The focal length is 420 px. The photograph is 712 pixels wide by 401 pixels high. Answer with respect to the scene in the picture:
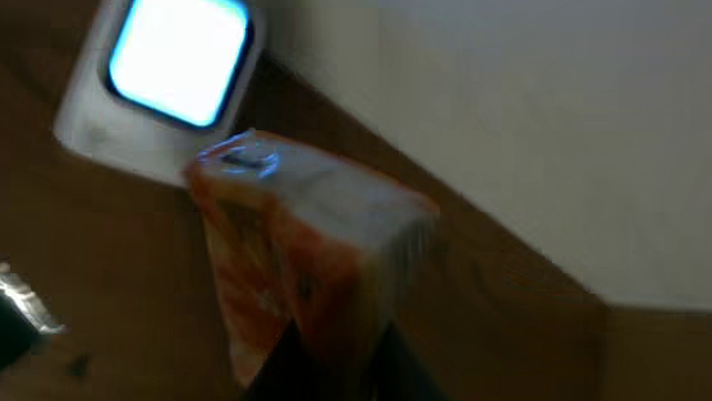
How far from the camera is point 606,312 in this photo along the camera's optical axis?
0.725 m

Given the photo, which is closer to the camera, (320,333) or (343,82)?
(320,333)

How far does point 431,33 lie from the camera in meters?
0.293

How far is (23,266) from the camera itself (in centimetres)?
22.6

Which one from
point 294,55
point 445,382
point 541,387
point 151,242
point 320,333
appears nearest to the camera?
point 320,333

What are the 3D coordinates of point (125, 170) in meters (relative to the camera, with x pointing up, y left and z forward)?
(0.020, 0.151, 0.263)

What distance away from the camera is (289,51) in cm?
34.2

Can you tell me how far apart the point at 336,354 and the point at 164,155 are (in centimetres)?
20.1

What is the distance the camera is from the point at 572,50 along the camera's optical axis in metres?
0.280

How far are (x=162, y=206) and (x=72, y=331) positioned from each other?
0.305 feet

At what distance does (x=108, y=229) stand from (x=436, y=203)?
33.6cm

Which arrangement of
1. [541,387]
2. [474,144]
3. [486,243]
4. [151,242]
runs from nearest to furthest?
[151,242], [474,144], [486,243], [541,387]

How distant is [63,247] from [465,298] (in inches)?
16.32

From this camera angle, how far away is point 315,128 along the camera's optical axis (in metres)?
0.373

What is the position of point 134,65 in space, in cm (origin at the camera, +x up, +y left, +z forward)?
(7.1, 11.7, 21.1)

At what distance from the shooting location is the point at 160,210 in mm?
278

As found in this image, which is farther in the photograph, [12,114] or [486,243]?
[486,243]

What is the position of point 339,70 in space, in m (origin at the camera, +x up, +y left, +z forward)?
(0.110, 0.014, 0.349)

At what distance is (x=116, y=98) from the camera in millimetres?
208

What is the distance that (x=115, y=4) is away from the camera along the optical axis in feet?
0.665

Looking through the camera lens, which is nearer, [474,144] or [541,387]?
[474,144]

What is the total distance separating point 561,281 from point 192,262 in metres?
0.584

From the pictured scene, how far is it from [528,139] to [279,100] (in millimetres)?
223
